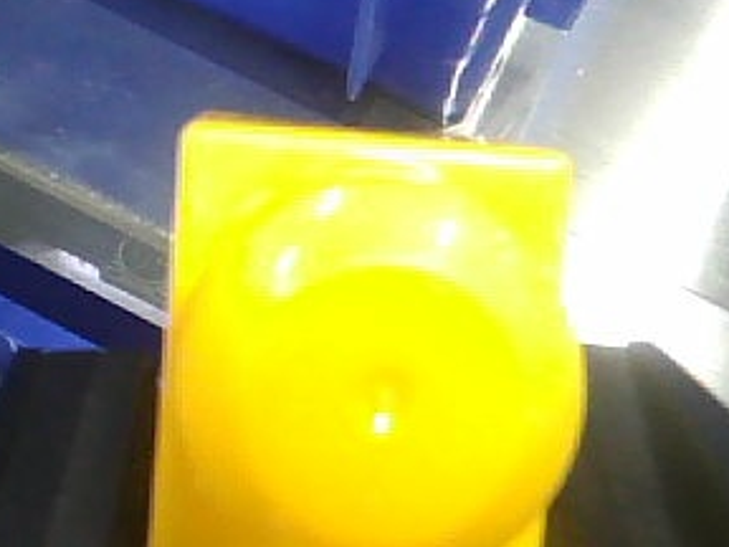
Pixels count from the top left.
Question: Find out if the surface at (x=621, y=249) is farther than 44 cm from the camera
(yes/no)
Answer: No.

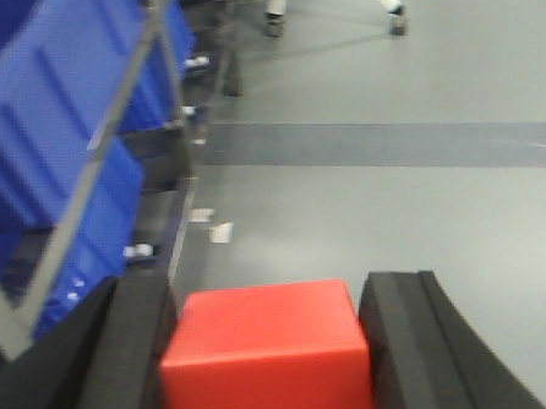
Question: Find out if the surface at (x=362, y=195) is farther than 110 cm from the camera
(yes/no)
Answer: Yes.

